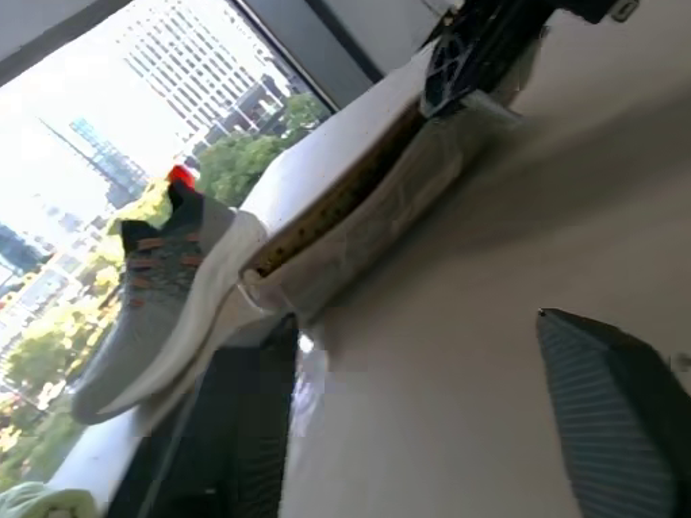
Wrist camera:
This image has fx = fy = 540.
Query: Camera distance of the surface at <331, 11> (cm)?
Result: In camera coordinates, the surface at <331, 11> has a depth of 106.7 cm.
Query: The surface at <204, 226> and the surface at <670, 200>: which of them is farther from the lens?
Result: Ranking the surface at <204, 226> and the surface at <670, 200> by depth, the farther comes out as the surface at <204, 226>.
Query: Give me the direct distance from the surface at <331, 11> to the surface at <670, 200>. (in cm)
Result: A straight line from the surface at <331, 11> to the surface at <670, 200> would be 99.7 cm long.
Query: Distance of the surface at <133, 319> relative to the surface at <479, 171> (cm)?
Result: The direct distance between the surface at <479, 171> and the surface at <133, 319> works out to 30.8 cm.
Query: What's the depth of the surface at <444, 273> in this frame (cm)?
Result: The camera sees the surface at <444, 273> at a depth of 27.0 cm.
